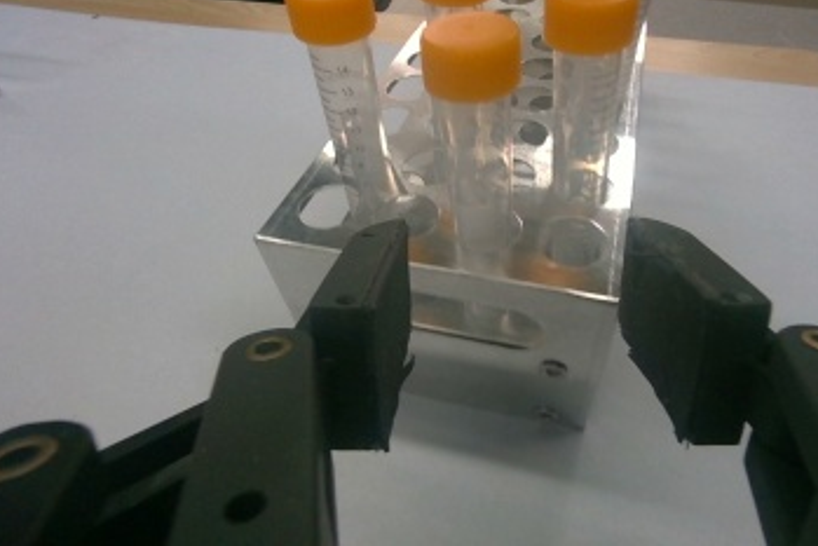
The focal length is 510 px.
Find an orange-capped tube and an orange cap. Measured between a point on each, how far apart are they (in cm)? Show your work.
Orange-capped tube: at (472, 41), depth ≈ 10.2 cm
Orange cap: at (329, 8), depth ≈ 11.7 cm
Difference in the image plane ≈ 3.6 cm
Depth difference = 11.7 - 10.2 = 1.5 cm
Distance = sqrt(difference in the image plane^2 + depth difference^2) = sqrt(3.6^2 + 1.5^2) = 3.9 cm
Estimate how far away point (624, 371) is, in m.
0.194
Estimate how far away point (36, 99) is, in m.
0.340
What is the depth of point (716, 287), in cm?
7.6
